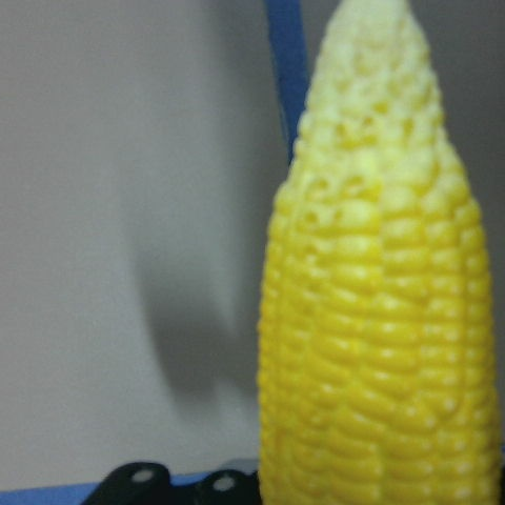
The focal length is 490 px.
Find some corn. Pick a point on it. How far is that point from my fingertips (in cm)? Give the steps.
Where the fingertips would meet: pixel (360, 428), depth ≈ 16.0 cm
Corn: pixel (379, 399), depth ≈ 8.6 cm
Ahead = object depth − fingertip depth = 8.6 − 16.0 = -7.4 cm
Right of the fingertips ≈ -0.2 cm
Down from the fingertips ≈ -3.2 cm
Distance = √(ahead² + right² + down²) = √((-7.4)² + (-0.2)² + (-3.2)²) = 8.1 cm
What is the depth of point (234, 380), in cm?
16.5
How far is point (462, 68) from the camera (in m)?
0.14
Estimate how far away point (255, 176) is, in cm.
15.1
